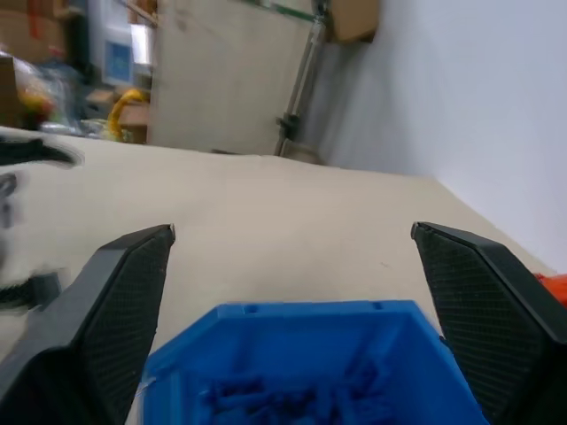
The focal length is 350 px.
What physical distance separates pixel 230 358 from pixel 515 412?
170 millimetres

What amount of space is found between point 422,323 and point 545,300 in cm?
18.4

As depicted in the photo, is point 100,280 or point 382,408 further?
point 382,408

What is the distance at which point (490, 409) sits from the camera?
0.224 ft

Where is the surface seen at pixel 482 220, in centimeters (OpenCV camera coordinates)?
(38.5, 1.5, 65.8)

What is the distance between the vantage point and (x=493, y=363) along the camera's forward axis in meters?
0.068

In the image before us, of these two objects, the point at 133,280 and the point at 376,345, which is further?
the point at 376,345

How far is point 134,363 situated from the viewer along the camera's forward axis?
73 millimetres

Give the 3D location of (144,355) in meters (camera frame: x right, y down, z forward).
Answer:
(-0.031, 0.033, 0.079)

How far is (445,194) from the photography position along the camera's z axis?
0.741 meters

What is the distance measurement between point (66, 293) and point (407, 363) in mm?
230

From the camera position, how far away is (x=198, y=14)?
0.940 m

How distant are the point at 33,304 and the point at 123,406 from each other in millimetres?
136

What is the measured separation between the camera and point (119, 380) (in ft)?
0.217

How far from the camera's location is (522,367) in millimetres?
60

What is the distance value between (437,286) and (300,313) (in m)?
0.130

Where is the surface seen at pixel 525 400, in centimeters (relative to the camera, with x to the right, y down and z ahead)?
(4.3, 3.3, 6.0)

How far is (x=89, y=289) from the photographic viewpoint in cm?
6.3

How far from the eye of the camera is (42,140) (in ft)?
0.585

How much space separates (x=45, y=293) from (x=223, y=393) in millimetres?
116

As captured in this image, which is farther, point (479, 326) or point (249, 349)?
point (249, 349)
